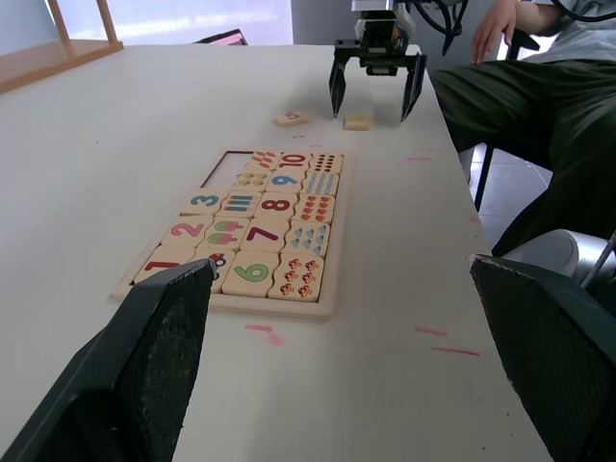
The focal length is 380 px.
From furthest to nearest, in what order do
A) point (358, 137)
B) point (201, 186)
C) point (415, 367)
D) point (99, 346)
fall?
1. point (358, 137)
2. point (201, 186)
3. point (415, 367)
4. point (99, 346)

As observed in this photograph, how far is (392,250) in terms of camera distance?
0.246 m

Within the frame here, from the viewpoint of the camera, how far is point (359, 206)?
0.288 meters

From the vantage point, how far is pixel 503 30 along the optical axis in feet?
3.024

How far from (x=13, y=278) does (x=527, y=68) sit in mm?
1043

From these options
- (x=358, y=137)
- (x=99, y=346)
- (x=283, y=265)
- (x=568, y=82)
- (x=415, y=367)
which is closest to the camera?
(x=99, y=346)

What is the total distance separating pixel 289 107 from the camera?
46.9 centimetres

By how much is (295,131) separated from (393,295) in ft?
0.816

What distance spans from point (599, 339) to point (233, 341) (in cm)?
16.0

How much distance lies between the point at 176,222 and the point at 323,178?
0.123 meters

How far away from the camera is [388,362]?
0.590ft

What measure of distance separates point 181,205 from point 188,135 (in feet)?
0.476

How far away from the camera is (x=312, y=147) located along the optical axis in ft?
1.232

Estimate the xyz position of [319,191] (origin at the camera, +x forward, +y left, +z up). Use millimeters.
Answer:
(301, -9, 32)

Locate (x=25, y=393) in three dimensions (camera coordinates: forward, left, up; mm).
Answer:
(169, 128, -73)

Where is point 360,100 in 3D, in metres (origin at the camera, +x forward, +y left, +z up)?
(0.482, -0.067, 0.167)

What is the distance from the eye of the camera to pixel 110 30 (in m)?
0.731

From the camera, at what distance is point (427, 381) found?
0.171 meters

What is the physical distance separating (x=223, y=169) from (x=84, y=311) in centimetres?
17.1

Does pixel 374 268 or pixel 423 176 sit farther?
pixel 423 176

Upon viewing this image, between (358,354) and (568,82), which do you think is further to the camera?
(568,82)

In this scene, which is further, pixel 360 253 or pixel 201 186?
pixel 201 186

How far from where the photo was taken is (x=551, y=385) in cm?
7.0
